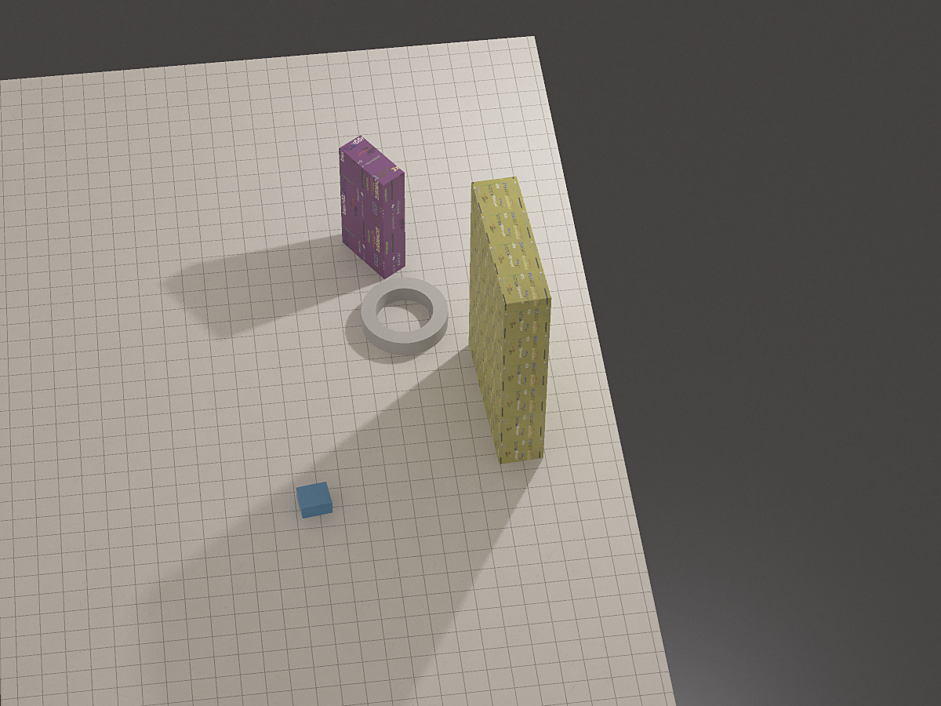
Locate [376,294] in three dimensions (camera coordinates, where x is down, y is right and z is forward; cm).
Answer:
(-7.7, -12.4, 358.4)

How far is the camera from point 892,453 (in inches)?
167.58

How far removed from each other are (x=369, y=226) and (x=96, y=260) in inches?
14.91

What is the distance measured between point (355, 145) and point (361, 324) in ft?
0.774

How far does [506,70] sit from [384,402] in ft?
2.081

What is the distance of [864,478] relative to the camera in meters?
4.223

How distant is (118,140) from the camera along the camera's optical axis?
3.796m

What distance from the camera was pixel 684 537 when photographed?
414.7 centimetres

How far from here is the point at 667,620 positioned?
4048 mm

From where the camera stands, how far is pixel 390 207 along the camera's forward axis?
353.7cm

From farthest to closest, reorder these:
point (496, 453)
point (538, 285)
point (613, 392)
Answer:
1. point (613, 392)
2. point (496, 453)
3. point (538, 285)

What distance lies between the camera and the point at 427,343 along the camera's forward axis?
354.5 cm

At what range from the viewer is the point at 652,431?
14.038ft

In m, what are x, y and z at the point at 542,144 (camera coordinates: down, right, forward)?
(-0.292, 0.101, 3.799)

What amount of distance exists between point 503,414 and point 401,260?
1.200ft

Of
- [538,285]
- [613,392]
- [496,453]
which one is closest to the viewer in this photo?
[538,285]

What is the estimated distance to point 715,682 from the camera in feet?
13.054

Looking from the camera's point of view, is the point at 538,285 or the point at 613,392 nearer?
the point at 538,285

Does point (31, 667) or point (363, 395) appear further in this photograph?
point (363, 395)

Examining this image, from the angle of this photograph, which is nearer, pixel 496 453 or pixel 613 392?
pixel 496 453

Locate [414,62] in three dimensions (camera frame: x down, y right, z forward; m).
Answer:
(-0.419, -0.081, 3.903)

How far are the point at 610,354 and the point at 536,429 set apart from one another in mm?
1002

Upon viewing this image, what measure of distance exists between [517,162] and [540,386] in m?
0.542
